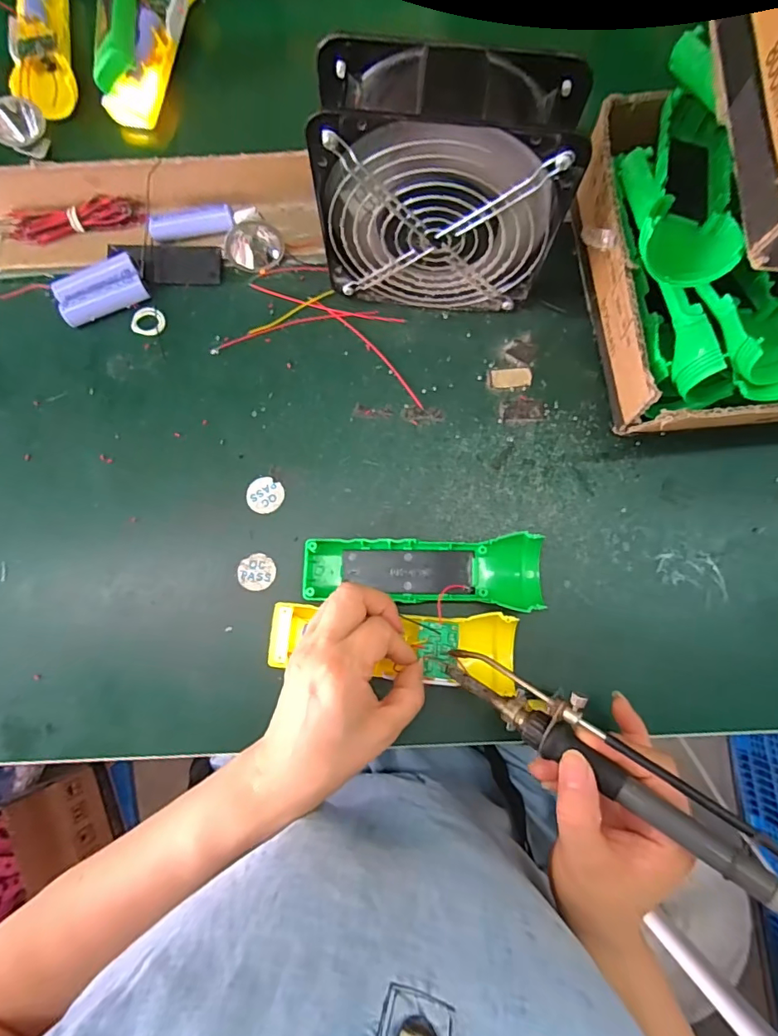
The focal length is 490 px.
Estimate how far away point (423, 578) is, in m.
0.33
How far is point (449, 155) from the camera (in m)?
0.29
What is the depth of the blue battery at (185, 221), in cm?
38.9
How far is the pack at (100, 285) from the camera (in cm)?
38.7
